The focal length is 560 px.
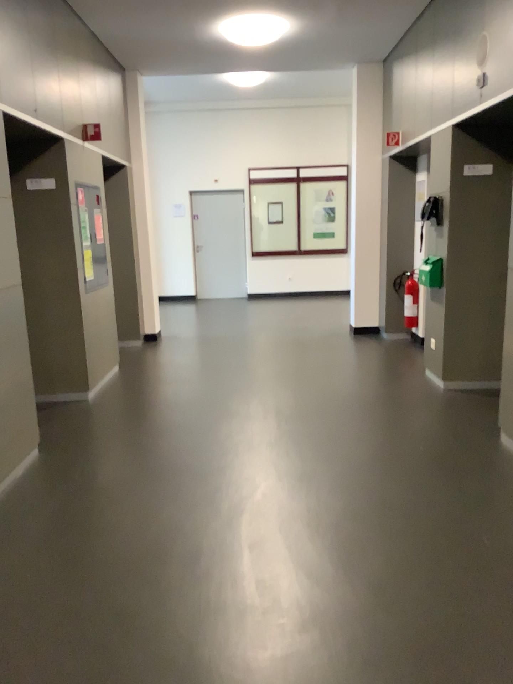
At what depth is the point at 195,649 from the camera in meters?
1.91

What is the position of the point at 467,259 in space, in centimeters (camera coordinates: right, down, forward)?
(168, -65, 450)

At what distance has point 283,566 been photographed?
236 centimetres

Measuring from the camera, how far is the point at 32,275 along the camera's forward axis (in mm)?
4410

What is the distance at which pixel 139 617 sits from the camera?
207cm

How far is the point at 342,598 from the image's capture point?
215cm

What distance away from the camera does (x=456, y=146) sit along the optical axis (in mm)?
4387

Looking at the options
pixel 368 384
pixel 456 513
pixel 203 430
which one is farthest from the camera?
pixel 368 384

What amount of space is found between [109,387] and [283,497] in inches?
100

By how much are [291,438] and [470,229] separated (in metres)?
2.23

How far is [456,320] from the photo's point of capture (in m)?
4.58

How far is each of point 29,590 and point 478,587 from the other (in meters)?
1.77

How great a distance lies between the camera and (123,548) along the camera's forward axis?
99.2 inches

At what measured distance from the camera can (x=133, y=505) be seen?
2900mm

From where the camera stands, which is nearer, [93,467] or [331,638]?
[331,638]

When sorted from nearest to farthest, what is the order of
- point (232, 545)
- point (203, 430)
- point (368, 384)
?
point (232, 545)
point (203, 430)
point (368, 384)

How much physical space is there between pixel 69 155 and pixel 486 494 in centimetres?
385

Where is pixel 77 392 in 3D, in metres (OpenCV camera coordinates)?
(-1.52, 0.44, 4.73)

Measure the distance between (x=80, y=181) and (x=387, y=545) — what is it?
3.83 m

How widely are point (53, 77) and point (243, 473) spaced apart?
10.3 feet

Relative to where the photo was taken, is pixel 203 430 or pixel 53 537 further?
pixel 203 430

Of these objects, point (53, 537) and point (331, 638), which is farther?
point (53, 537)

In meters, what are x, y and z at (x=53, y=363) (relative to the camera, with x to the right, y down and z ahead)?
(-1.67, 0.19, 4.60)
